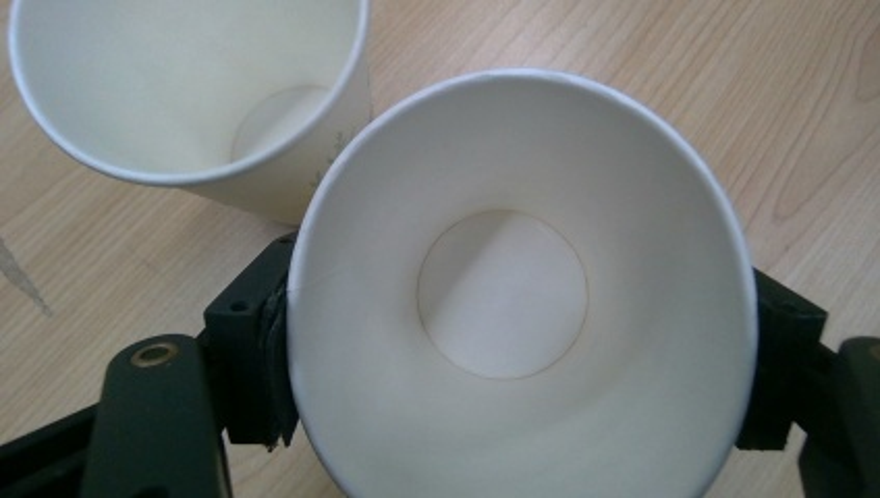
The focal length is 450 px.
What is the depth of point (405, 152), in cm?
8.2
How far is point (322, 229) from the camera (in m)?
0.076
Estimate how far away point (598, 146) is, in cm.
8.3
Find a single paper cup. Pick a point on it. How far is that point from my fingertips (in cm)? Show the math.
Where the fingertips would meet: at (480, 274), depth ≈ 11.2 cm
Single paper cup: at (519, 301), depth ≈ 12.3 cm
Forward = object depth - fingertip depth = 12.3 - 11.2 = 1.1 cm
Right of the fingertips ≈ 1.2 cm
Down from the fingertips ≈ 0.8 cm
Distance = √(forward² + right² + down²) = √(1.1² + 1.2² + 0.8²) = 1.8 cm
